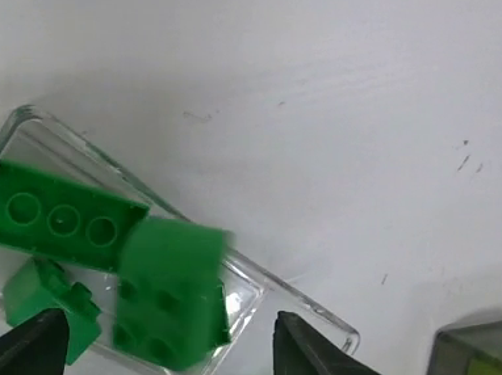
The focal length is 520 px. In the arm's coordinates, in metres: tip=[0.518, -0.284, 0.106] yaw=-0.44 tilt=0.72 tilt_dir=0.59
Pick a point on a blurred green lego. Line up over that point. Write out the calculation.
Blurred green lego: pixel (170, 295)
Going straight down, the gripper lands at: (102, 267)
Error right in the picture ≈ 0.021 m
Error up in the picture ≈ -0.009 m
Picture right, in the arm's axes = (cos(yaw), sin(yaw)) = (cos(-0.44), sin(-0.44)) = (0.905, -0.426)
Picture up, in the arm's axes = (-sin(yaw), cos(yaw)) = (0.426, 0.905)
Move = error right × picture right + error up × picture up = 0.021 × (0.905, -0.426) + (-0.009) × (0.426, 0.905) = (0.015, -0.017) m
Target = tip + move = (0.518, -0.284) + (0.015, -0.017) = (0.533, -0.301) m
Length of the move = √(0.015² + (-0.017)²) = 0.023 m
Already lined up (within 0.02 m)? 0.023 ≥ 0.02, so no
